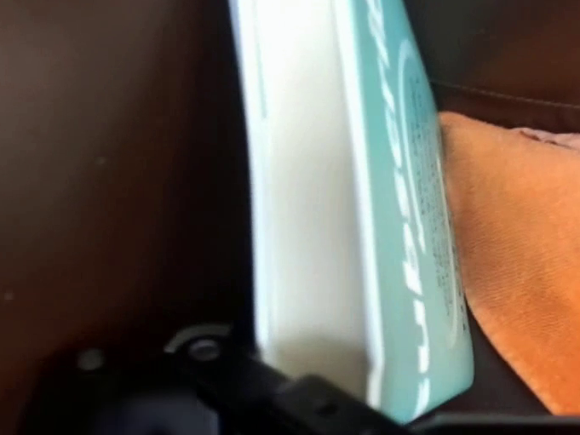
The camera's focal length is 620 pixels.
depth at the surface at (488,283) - 31 cm
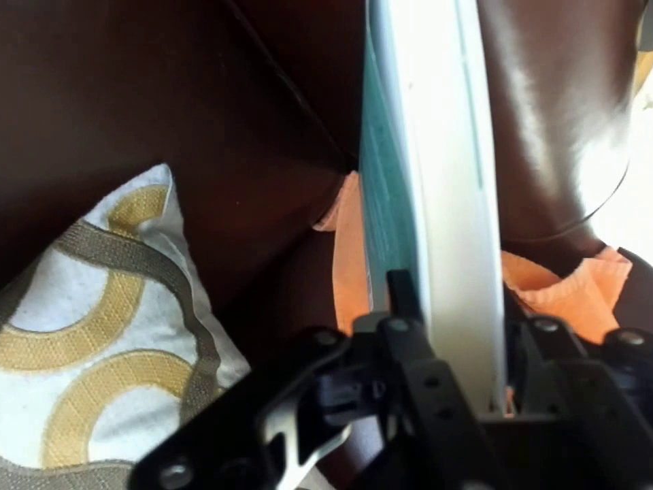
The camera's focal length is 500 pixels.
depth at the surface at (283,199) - 45 cm
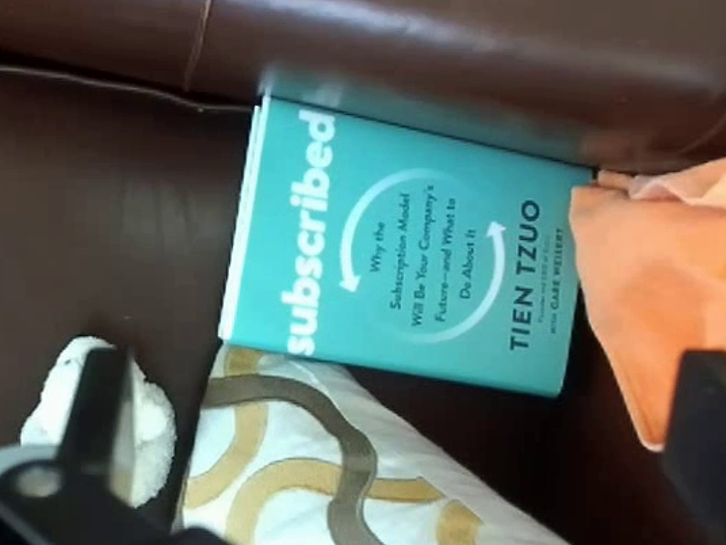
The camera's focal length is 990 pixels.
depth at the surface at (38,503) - 11 cm
